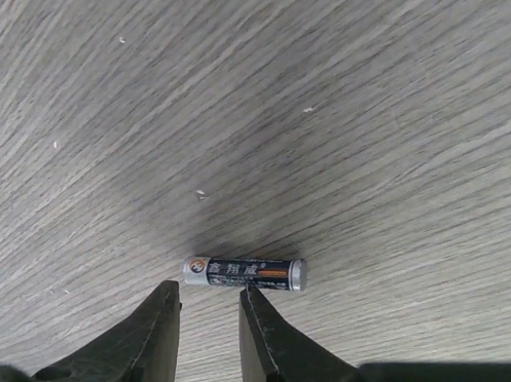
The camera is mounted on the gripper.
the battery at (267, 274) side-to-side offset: right 2 cm
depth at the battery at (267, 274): 14 cm
